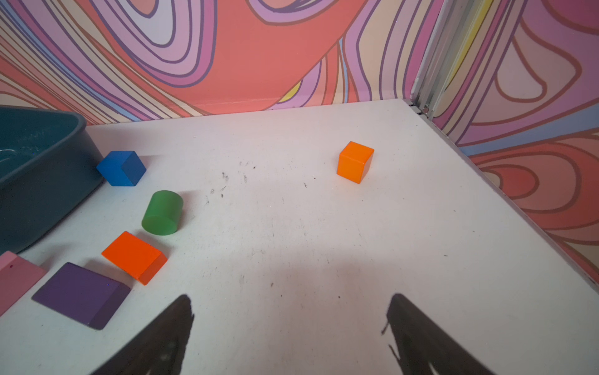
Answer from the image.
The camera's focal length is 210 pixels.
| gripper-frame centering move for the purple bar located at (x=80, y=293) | left 16.7 centimetres, then down 5.6 centimetres |
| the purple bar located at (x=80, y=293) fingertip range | 18.3 centimetres |
